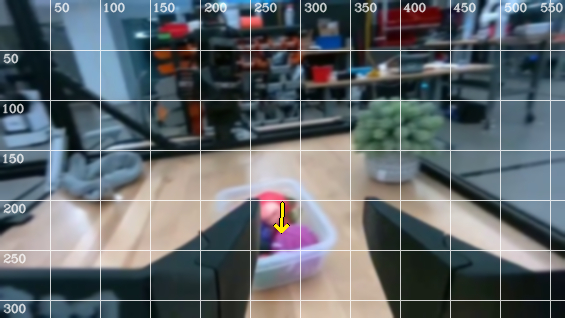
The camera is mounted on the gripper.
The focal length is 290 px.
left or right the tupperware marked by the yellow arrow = left
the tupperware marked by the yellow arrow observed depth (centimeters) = 31.2
